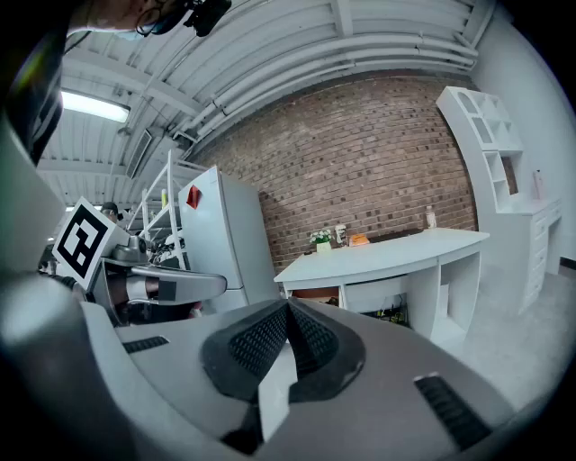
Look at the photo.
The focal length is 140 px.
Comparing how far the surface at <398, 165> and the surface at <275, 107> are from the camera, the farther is the surface at <275, 107>.
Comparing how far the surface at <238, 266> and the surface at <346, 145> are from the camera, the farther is the surface at <346, 145>.
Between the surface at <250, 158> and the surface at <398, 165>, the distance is 146 centimetres.
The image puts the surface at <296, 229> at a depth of 127 centimetres.
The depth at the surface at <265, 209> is 137 centimetres.
